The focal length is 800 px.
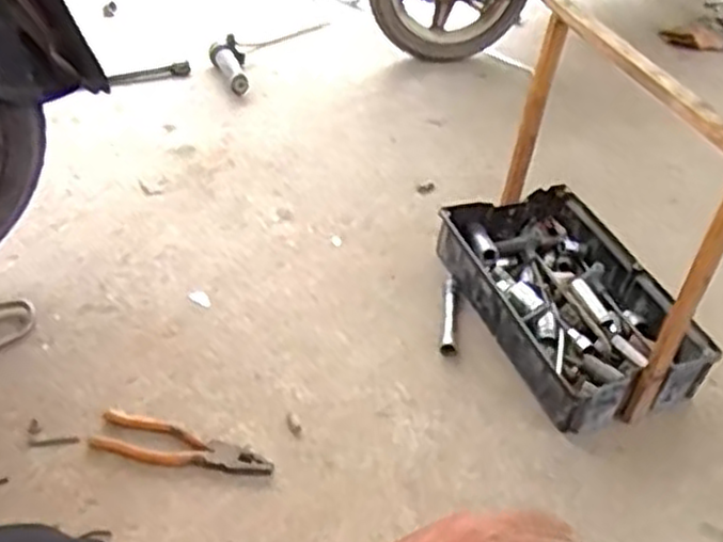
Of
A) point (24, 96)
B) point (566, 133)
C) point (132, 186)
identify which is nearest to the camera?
point (24, 96)

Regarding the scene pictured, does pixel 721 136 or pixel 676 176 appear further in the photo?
pixel 676 176

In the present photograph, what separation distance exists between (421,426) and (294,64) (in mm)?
772

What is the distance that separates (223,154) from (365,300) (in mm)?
355

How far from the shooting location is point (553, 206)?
1110 millimetres

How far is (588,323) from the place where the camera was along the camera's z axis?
0.983 m

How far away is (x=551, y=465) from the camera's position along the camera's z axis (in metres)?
0.864

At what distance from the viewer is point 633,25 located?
1.585 meters

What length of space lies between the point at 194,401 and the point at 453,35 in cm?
88.6

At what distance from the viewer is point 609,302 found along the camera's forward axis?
39.58 inches

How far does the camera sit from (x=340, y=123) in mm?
1290

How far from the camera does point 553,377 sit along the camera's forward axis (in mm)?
897

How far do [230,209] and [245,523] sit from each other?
0.472m

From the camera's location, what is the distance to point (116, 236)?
1.063m

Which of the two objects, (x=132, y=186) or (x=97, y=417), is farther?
(x=132, y=186)

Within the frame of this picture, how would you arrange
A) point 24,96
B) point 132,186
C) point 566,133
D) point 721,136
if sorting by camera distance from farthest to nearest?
point 566,133 > point 132,186 > point 24,96 > point 721,136

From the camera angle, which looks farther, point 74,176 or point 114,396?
point 74,176

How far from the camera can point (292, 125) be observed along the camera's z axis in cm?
127.4

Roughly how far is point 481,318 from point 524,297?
0.062m

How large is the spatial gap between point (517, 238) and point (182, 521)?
22.31 inches

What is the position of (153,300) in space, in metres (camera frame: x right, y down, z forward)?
(-0.253, 0.036, 0.980)

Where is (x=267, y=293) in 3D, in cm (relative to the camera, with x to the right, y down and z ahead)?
(-11.8, 2.9, 100.8)

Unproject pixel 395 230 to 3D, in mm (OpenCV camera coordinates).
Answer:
(48, -56, 1123)
